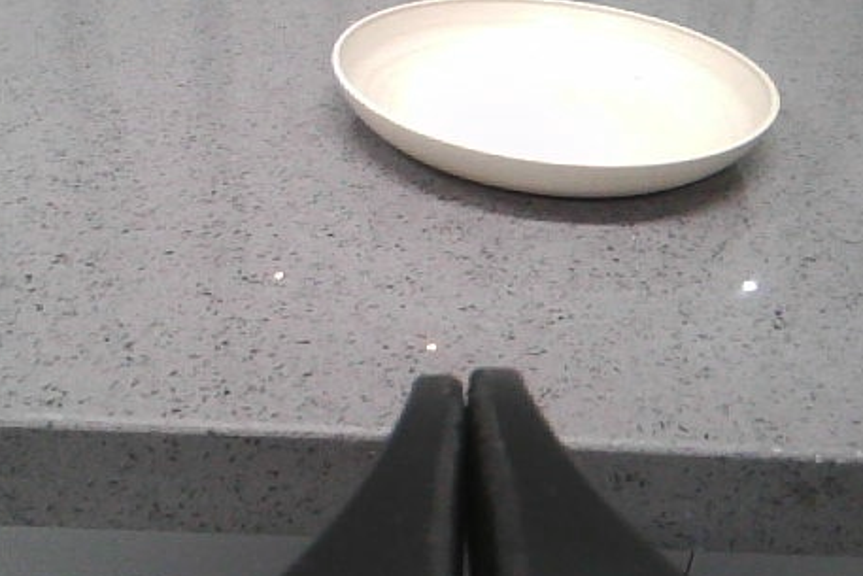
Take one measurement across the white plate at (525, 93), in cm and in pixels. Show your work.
Real size ≈ 18.5 cm
Opposite edges: (336, 73), (771, 121)
Size in the image = √((771 − 336)² + (121 − 73)²) = 438 px
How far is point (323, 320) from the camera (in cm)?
28.8
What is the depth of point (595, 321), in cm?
29.8
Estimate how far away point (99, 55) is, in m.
0.46
